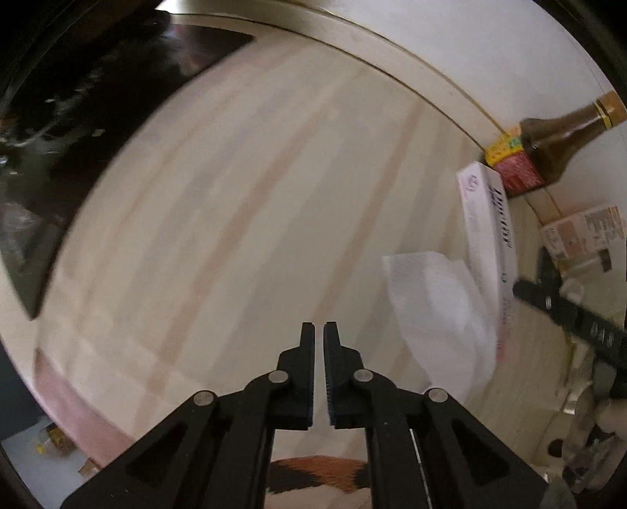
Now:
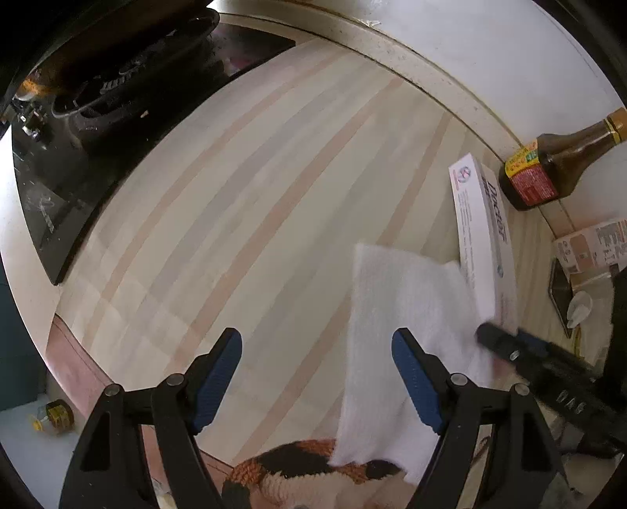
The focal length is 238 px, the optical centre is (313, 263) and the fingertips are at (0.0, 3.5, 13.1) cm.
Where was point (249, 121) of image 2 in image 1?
[203, 129]
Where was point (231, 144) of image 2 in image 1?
[184, 157]
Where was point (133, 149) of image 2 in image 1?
[88, 171]
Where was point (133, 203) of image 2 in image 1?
[92, 230]
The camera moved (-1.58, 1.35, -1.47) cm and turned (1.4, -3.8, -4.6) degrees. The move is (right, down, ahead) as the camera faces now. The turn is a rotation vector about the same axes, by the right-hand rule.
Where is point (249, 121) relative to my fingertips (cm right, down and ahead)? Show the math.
In image 1: (203, 129)
Lens distortion: too large to triangulate
Depth by eye ≈ 19.7 cm
Right of the camera ≈ -6.3 cm
Down from the camera ≈ -13.9 cm
Offset = (right, down, depth) − fingertips = (-6.3, -13.9, 19.7) − (0.0, 3.5, 13.1) = (-6.3, -17.4, 6.6) cm
Between the fingers? no
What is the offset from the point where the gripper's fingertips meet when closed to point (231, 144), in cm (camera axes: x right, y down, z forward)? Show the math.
In image 1: (184, 157)
Lens distortion: too large to triangulate
Depth by eye ≈ 18.9 cm
Right of the camera ≈ -7.5 cm
Down from the camera ≈ -10.8 cm
Offset = (right, down, depth) − fingertips = (-7.5, -10.8, 18.9) − (0.0, 3.5, 13.1) = (-7.5, -14.3, 5.8) cm
Between the fingers? no
